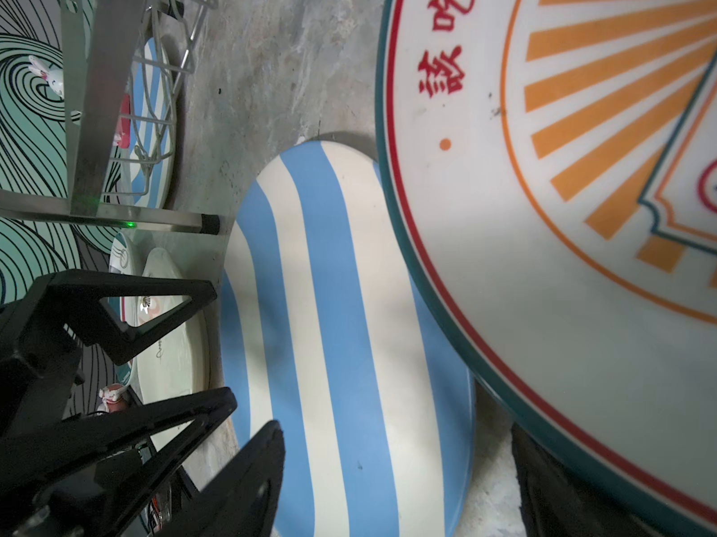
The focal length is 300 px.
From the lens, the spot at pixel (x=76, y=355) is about 21.1 cm away.
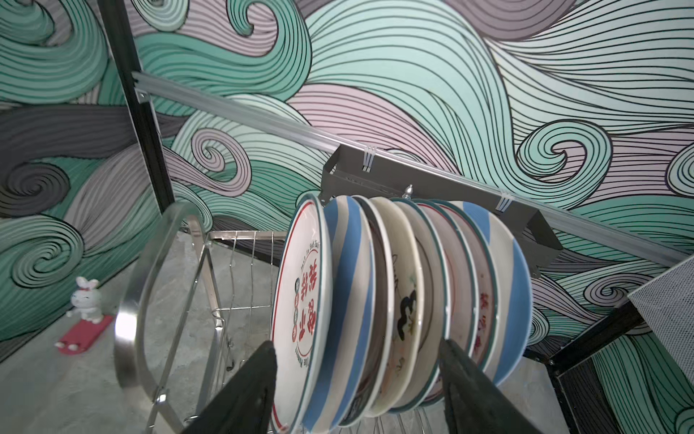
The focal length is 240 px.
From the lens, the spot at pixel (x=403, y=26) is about 39.9 cm away.
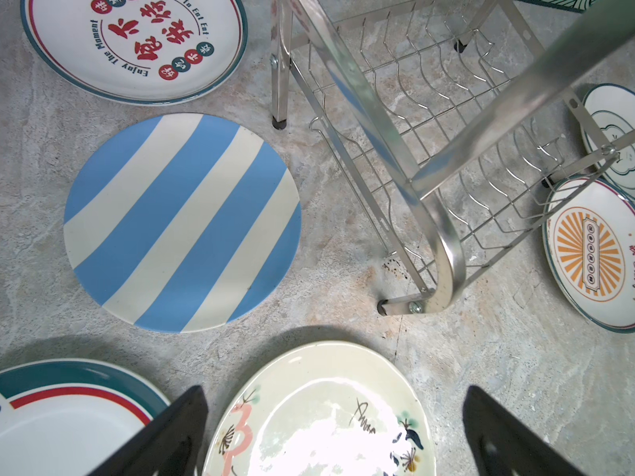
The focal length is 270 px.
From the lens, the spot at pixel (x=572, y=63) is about 6.9 cm away.
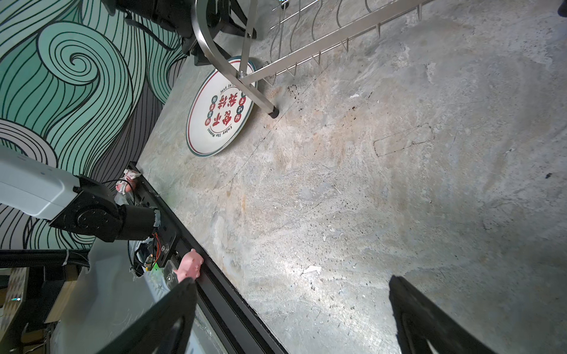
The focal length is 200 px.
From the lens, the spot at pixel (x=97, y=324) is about 45.0 cm away.
